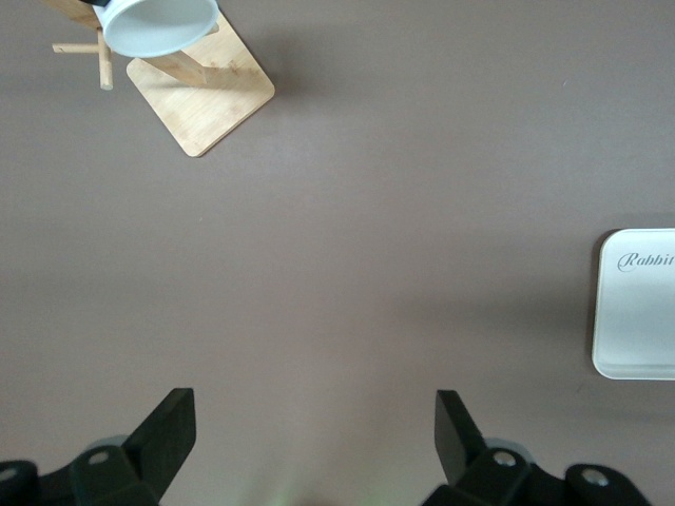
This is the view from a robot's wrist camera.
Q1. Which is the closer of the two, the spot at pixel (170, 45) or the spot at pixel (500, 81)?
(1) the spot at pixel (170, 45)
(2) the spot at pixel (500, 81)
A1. 1

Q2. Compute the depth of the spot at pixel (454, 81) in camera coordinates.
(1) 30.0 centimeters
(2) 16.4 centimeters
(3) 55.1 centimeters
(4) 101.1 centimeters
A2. 3

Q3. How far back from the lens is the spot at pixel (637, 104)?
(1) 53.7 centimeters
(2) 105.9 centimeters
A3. 1

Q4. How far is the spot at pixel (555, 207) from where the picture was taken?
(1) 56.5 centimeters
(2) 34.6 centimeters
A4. 1

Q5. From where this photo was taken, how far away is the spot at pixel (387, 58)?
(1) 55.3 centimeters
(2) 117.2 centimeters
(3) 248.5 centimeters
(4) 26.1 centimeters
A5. 1

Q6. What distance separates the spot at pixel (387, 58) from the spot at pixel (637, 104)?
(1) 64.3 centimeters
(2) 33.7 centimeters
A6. 2

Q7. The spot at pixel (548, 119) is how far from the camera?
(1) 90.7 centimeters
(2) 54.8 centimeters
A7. 2

